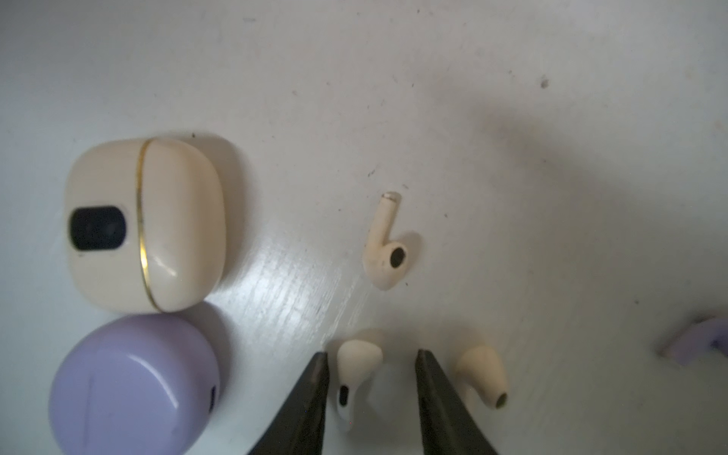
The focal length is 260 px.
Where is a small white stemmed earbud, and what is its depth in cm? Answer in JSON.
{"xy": [479, 368], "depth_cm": 9.2}
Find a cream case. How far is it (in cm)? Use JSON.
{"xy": [145, 209], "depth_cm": 7.6}
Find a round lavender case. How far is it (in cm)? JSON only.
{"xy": [135, 387], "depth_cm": 7.9}
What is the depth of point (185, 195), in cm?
7.9
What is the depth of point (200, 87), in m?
0.096
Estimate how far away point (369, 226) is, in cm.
9.7
